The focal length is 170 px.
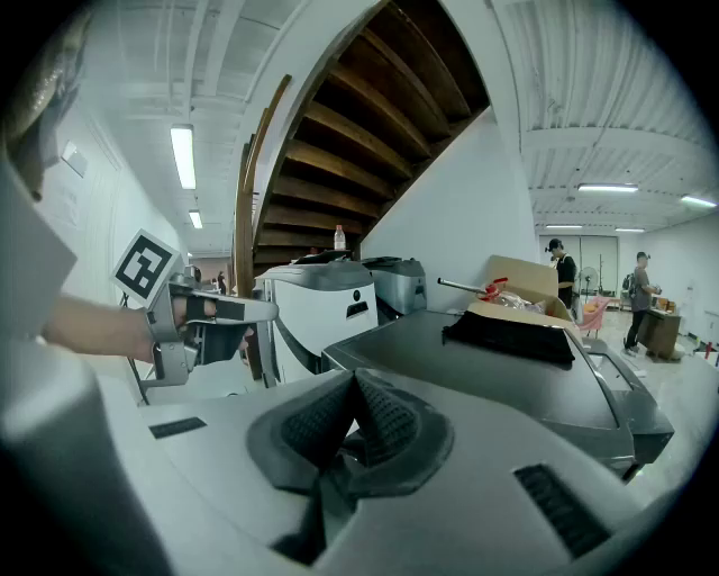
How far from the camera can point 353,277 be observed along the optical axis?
2.581 feet

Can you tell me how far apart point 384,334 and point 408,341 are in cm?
8.0

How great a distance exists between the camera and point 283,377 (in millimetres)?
745

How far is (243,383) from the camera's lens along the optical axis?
4.341ft

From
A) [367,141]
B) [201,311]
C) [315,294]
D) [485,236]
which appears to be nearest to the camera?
[201,311]

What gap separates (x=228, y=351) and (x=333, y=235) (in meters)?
1.863

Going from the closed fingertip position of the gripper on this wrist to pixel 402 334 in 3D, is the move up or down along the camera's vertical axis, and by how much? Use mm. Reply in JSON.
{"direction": "down", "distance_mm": 91}

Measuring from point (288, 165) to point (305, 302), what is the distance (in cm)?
97.8

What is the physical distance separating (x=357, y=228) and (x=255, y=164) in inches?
48.12

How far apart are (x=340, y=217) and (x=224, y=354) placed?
1.747 metres

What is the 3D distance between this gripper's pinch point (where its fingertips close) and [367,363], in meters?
0.251

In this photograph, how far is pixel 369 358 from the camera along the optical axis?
0.356 meters

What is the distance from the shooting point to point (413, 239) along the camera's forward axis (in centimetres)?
161.7

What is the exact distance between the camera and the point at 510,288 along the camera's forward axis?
1.011 metres

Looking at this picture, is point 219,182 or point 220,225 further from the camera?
point 220,225

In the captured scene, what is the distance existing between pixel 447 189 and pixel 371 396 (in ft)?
5.683

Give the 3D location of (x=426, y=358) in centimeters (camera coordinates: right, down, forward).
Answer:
(14.7, 15.9, 34.0)

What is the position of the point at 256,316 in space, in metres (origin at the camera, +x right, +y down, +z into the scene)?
(-0.119, 0.036, 0.179)

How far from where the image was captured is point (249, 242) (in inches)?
52.15

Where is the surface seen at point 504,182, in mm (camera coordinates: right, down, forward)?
(1201, -846, 1010)

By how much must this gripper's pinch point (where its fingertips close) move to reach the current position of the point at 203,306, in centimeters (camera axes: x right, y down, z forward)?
(-15.8, -3.1, 3.7)

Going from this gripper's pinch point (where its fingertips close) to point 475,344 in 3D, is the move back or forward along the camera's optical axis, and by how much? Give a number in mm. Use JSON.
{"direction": "forward", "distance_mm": 262}

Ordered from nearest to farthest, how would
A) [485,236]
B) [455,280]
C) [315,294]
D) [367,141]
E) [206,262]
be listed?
[315,294] < [367,141] < [485,236] < [455,280] < [206,262]

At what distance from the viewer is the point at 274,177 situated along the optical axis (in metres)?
0.942

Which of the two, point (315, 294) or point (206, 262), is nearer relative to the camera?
point (315, 294)

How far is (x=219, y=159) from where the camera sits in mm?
1528

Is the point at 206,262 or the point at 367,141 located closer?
the point at 367,141
